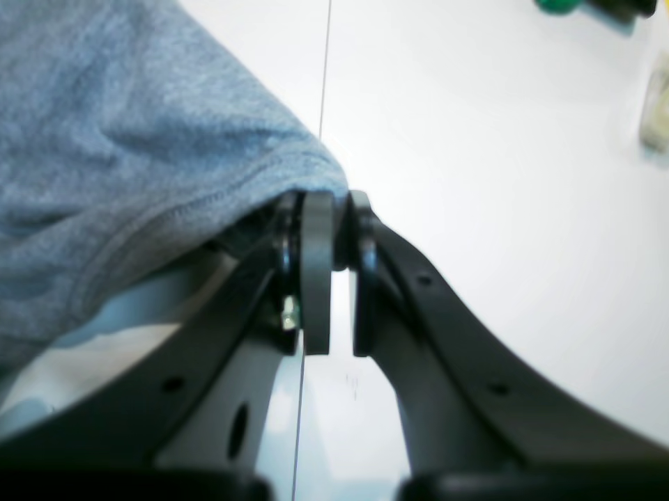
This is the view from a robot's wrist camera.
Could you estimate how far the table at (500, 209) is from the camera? 295 millimetres
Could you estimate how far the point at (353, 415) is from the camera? 250 millimetres
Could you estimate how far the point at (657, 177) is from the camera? 337 millimetres
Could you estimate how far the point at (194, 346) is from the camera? 65 millimetres
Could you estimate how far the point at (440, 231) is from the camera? 280 millimetres
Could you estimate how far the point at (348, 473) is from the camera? 241 millimetres
